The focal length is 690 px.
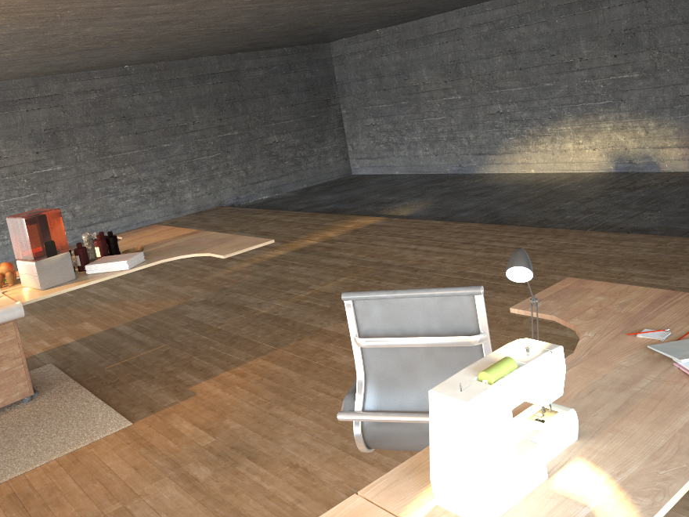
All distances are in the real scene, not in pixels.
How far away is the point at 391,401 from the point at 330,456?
119 cm

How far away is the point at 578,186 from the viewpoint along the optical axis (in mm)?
8610

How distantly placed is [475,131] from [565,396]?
366 inches

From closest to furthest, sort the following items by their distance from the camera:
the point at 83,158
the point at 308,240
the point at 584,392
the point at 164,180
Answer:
1. the point at 584,392
2. the point at 308,240
3. the point at 83,158
4. the point at 164,180

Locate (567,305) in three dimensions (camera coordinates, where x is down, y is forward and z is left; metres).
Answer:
(0.17, 2.50, -0.80)

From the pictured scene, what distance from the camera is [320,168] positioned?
13052 mm

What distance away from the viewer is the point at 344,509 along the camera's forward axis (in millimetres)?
1579

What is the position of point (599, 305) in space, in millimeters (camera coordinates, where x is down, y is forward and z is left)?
(162, 2447, -895)

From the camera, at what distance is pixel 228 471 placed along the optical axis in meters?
3.32

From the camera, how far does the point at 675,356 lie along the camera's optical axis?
189 centimetres

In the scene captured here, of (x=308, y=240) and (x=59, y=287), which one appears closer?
(x=59, y=287)

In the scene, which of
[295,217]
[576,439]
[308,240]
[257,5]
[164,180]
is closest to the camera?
[576,439]

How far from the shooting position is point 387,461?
3149 mm

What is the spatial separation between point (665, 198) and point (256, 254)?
4.41 metres

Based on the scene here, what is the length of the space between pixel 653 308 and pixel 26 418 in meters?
3.64

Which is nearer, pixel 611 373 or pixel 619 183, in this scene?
pixel 611 373

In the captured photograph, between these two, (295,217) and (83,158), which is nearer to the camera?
(295,217)

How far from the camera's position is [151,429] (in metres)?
3.89

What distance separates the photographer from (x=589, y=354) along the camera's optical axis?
2.09m

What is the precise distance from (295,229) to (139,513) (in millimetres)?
5732

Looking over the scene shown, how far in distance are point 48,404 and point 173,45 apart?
18.2ft

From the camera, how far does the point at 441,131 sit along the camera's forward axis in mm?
11318

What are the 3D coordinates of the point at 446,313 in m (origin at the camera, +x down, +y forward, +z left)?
(0.16, 2.07, -0.30)
